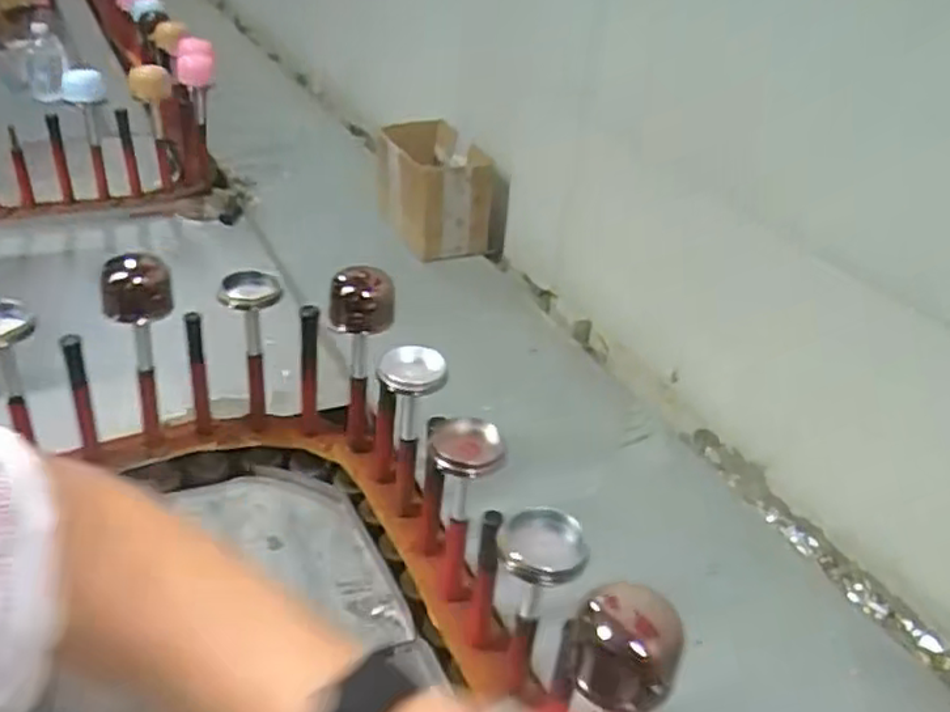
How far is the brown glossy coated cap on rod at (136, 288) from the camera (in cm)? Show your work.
Endpoints: (99, 287), (172, 287)
Physical size ~ 6.3 cm
Size in pixels = 172 - 99 = 73 px
Focal length ~ 820 px
Distance from the camera = focal length * physical size / size in pixels = 820 * 6.3 / 73 = 70.8 cm
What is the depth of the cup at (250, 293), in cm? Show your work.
Endpoints: (217, 290), (283, 290)
Physical size ~ 6.0 cm
Size in pixels = 283 - 217 = 66 px
Distance from the camera = focal length * physical size / size in pixels = 820 * 6.0 / 66 = 74.5 cm
